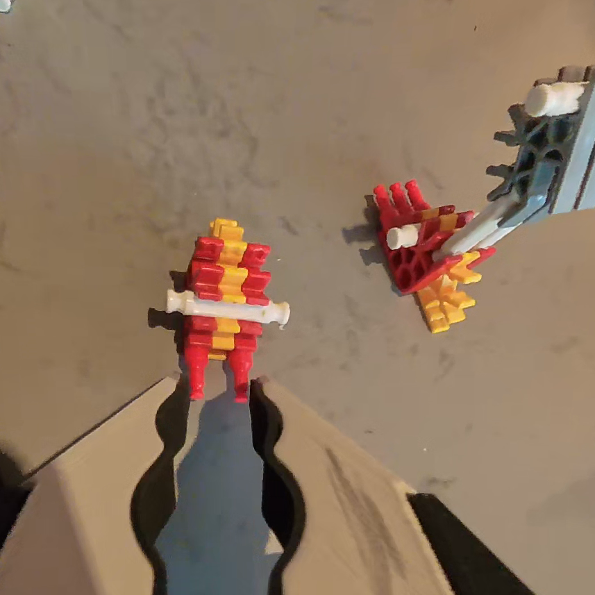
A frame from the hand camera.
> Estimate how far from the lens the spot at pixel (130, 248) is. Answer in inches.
6.5 inches
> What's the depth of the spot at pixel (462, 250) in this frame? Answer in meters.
0.177 meters
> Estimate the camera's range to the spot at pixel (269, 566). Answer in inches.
5.4 inches
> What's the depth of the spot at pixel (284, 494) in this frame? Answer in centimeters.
9.7 centimeters
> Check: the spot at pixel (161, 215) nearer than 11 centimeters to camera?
No
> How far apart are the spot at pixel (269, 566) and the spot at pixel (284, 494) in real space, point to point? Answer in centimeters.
5.5 centimeters
